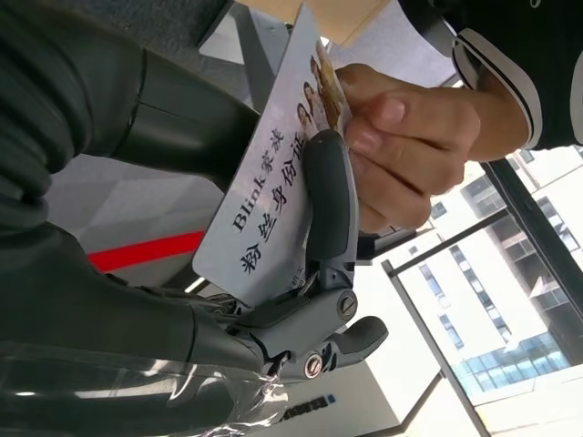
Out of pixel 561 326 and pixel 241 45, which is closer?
pixel 241 45

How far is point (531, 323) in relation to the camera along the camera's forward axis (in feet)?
10.98

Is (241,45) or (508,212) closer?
(241,45)

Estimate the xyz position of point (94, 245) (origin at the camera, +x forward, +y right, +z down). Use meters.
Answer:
(2.827, -1.368, 0.188)

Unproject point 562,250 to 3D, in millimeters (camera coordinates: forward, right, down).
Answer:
(2904, 2126, 253)

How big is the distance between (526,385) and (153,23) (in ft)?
13.05

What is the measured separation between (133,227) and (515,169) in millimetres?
3011

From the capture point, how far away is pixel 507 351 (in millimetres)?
3481

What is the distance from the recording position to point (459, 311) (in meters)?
3.72

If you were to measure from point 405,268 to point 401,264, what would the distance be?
6.4cm

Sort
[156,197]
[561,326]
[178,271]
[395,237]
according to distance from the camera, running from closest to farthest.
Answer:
1. [395,237]
2. [156,197]
3. [561,326]
4. [178,271]

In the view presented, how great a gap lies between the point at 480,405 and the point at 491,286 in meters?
1.19

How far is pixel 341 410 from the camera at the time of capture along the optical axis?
316.5 cm

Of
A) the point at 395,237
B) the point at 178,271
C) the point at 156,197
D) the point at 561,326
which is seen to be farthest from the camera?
the point at 178,271

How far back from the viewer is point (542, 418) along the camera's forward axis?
3.33 meters

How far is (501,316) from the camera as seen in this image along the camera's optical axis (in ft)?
11.46

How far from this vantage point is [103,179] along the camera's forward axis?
2116 mm

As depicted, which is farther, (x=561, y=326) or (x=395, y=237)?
(x=561, y=326)

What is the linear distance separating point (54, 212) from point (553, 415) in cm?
416.8

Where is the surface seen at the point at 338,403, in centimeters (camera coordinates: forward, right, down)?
(318.2, 39.1, 152.9)

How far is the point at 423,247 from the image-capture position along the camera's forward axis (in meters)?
3.91

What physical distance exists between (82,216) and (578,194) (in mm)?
3487

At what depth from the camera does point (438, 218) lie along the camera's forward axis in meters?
3.77
